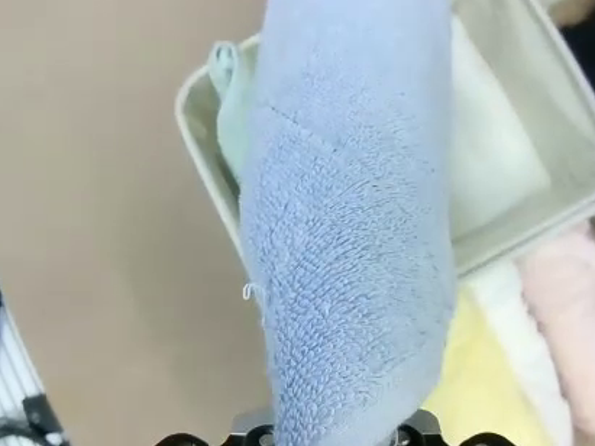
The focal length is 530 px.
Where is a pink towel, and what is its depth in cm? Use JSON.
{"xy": [571, 277], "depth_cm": 40.5}
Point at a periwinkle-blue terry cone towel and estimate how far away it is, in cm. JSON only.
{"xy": [345, 183], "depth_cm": 11.6}
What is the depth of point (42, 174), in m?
0.523
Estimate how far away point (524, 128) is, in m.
0.473
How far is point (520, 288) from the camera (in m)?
0.418
